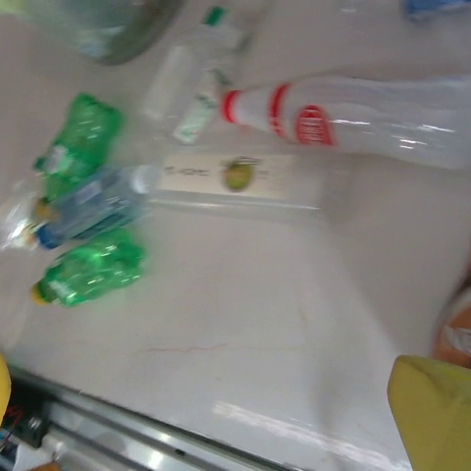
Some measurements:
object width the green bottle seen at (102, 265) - 5.7 cm
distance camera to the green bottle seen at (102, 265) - 39.0 cm
